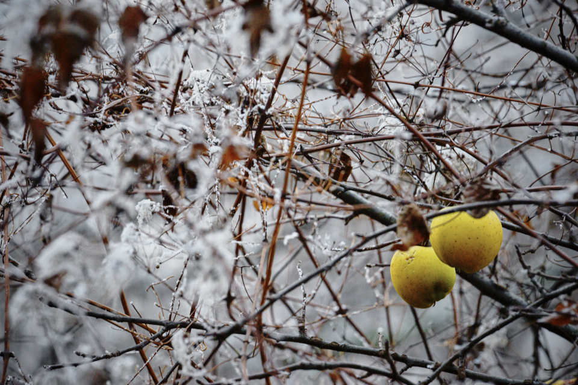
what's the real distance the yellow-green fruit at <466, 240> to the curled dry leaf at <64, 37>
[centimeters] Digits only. 37.6
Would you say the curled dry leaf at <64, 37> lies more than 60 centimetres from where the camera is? No.
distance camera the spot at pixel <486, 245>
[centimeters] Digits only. 43.6
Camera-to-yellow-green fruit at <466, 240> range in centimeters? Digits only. 42.9
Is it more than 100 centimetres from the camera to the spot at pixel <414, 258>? No.
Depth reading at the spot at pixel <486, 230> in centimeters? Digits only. 43.4
